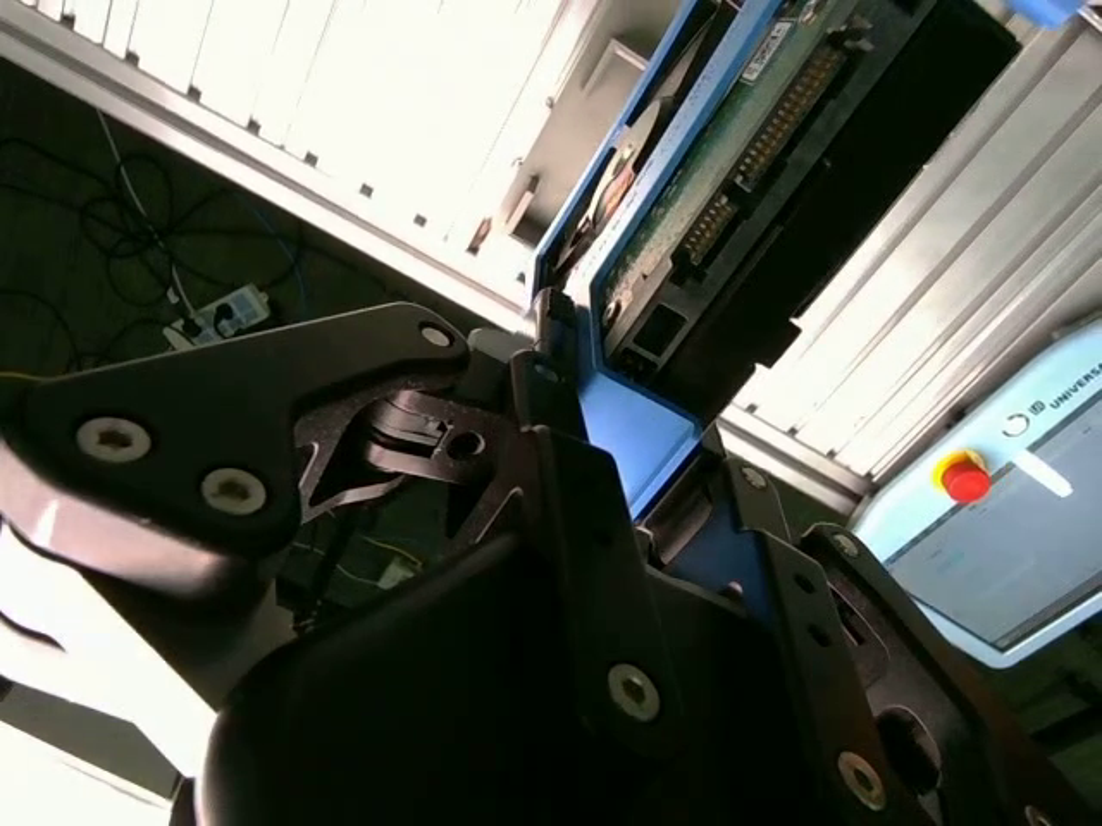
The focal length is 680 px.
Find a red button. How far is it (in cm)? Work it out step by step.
Location: (966, 480)
Edges: (953, 462), (978, 499)
Span in the image = sqrt((978 - 953)**2 + (499 - 462)**2) = 45 px
True span ~ 3.1 cm
Distance from the camera = focal length * true span / span in the image = 680 * 3.1 / 45 = 46.8 cm
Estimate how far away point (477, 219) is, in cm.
45.7
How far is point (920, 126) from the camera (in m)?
0.11
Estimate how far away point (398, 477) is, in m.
0.11
